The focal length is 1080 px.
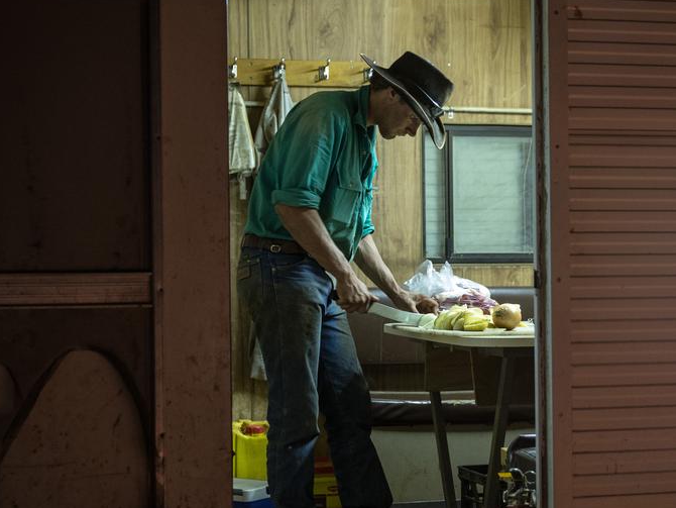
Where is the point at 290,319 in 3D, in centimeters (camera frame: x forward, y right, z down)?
(408, -18, 25)

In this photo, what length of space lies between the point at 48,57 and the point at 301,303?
5.29 ft

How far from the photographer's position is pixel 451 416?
531 cm

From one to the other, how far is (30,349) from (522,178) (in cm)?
513

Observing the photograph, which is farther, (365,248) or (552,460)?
(365,248)

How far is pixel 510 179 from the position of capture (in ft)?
24.2

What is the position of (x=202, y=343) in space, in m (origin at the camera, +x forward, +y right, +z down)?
(2.82, -0.36, 0.23)

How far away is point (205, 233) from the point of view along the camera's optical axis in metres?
2.83

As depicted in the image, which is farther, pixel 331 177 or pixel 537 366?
pixel 331 177

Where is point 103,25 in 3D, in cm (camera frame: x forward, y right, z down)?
(279, -60, -59)

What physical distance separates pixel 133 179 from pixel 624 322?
4.68ft

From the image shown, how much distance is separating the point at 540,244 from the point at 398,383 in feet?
12.9

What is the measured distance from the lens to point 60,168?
9.03 feet

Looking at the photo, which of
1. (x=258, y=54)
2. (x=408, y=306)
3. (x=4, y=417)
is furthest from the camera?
(x=258, y=54)

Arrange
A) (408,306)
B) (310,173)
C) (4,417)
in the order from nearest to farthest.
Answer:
(4,417) < (310,173) < (408,306)

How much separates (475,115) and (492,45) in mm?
481

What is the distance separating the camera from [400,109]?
14.1 feet

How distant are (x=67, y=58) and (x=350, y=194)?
1649 millimetres

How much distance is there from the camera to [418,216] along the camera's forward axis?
7158mm

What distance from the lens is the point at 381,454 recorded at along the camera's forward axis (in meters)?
5.34

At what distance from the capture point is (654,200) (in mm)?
3126

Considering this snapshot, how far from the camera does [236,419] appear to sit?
22.5ft

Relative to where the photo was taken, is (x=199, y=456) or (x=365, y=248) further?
(x=365, y=248)
